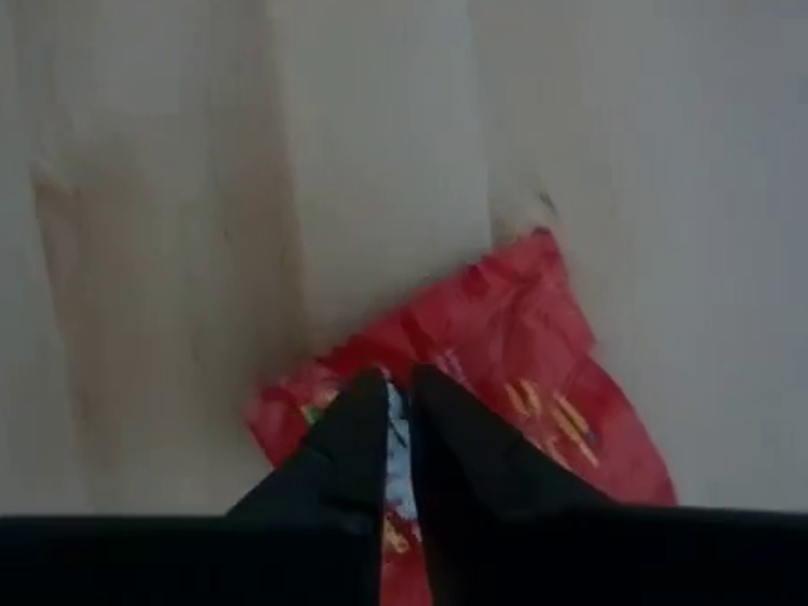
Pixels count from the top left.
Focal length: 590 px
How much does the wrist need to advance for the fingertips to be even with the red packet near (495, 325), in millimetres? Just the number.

8

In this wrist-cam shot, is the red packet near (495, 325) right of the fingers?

Yes

